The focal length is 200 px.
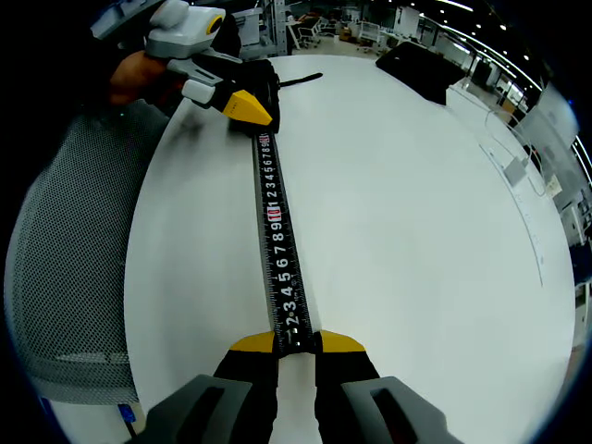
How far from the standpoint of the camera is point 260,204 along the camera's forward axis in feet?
0.493

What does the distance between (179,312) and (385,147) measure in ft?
0.848

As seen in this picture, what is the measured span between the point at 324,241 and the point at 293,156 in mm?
94

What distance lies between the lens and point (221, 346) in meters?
0.119

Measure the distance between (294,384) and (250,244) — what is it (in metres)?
0.111

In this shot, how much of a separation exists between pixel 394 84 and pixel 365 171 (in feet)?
0.926

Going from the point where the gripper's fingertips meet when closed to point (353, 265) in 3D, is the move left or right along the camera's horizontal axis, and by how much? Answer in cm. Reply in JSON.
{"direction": "right", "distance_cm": 3.7}

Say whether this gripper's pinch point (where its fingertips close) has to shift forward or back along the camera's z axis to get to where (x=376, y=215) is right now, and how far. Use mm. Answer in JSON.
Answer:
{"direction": "forward", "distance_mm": 31}

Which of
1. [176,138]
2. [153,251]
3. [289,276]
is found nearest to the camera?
[289,276]

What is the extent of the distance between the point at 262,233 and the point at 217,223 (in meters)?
0.048

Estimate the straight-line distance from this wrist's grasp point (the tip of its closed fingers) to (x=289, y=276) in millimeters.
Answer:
38

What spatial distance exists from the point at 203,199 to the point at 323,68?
353mm

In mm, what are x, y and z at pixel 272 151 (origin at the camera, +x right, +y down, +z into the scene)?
(-25, -81, 178)

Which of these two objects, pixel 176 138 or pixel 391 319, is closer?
pixel 391 319

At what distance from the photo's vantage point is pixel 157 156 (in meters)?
0.205

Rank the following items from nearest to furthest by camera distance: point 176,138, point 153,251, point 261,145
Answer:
point 153,251
point 261,145
point 176,138

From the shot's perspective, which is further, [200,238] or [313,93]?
[313,93]

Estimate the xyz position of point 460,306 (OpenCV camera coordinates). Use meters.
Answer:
(0.144, 0.064, 0.121)

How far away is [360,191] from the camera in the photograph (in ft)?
0.547

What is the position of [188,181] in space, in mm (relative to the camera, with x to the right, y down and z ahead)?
(-117, -56, 180)

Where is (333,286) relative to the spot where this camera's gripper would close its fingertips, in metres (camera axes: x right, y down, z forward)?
(0.021, -0.025, 0.010)

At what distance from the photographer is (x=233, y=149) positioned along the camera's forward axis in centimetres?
19.4

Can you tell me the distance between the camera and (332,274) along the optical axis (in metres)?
0.139

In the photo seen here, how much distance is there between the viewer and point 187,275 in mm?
141

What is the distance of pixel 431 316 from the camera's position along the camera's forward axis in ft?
0.397

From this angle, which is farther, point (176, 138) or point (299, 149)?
point (176, 138)

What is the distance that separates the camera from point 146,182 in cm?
18.6
